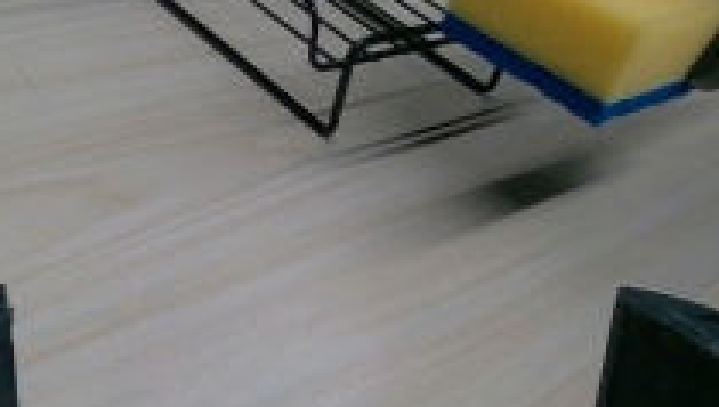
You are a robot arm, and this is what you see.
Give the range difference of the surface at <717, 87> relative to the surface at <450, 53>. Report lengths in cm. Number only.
-14.9
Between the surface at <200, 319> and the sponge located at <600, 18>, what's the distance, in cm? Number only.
14.5
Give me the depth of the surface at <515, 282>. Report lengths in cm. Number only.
27.6
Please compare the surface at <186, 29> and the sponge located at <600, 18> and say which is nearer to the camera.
sponge located at <600, 18>
